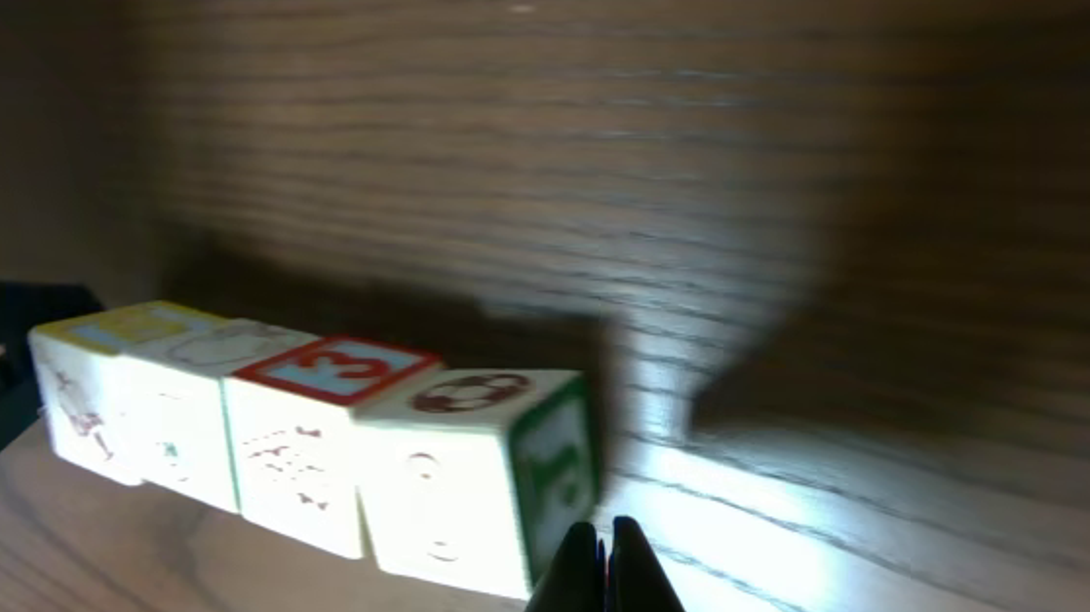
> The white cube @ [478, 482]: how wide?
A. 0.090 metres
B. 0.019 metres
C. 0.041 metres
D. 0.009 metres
C
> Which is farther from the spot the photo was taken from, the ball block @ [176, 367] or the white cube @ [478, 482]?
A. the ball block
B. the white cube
A
